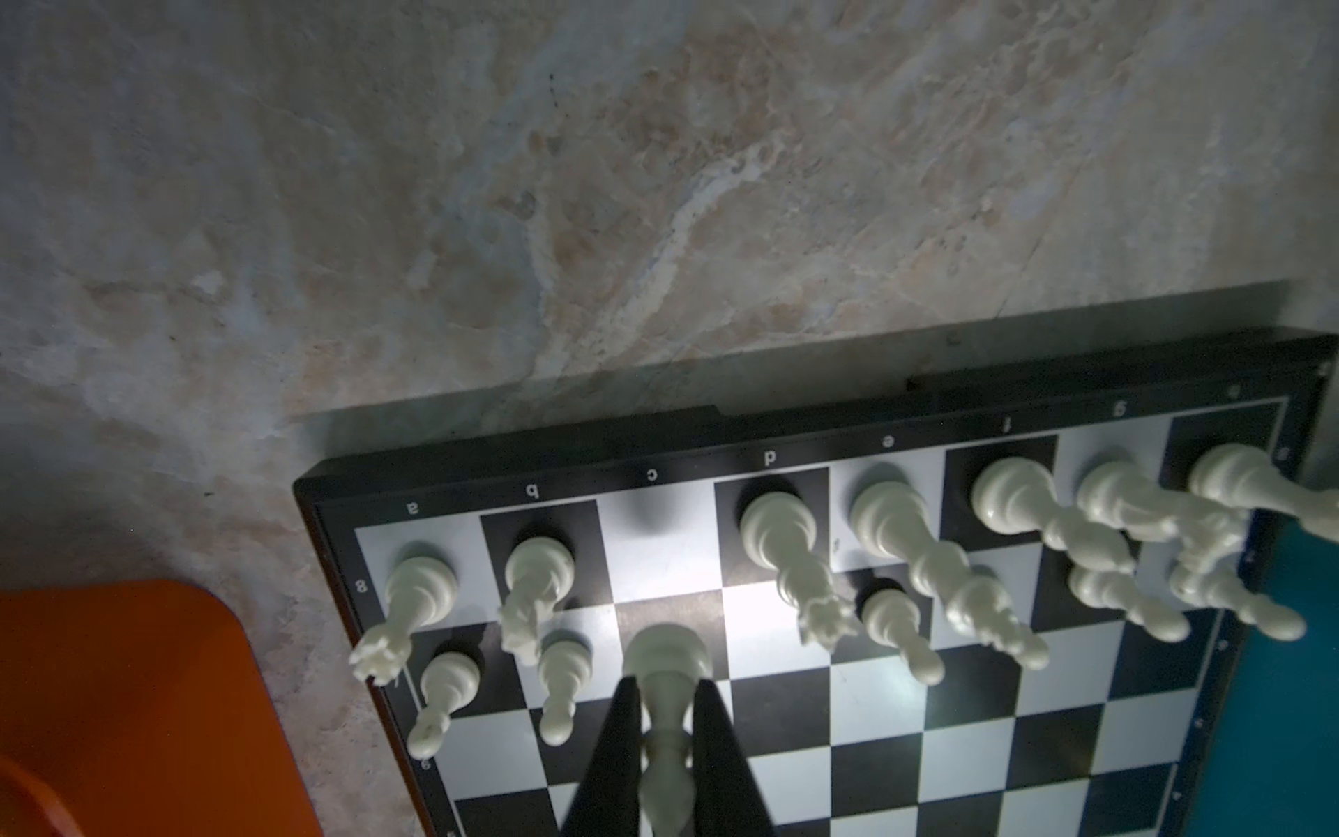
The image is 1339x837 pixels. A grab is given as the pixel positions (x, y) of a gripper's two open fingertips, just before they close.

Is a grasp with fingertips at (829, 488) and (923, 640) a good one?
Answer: No

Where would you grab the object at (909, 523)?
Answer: [[868, 589], [965, 499]]

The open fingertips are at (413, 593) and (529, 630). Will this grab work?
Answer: No

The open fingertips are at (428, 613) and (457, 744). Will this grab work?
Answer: No

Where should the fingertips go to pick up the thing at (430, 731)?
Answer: [[391, 668], [501, 701]]

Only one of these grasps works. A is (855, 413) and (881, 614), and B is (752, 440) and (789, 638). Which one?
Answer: B

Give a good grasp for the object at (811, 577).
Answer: [[736, 519], [837, 557]]

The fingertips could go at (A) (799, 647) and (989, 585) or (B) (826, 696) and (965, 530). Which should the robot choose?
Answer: A

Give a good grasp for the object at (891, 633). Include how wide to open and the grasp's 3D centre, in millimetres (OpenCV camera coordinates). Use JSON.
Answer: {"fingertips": [[815, 656], [971, 578]], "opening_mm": 49, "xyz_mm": [67, 51, 135]}

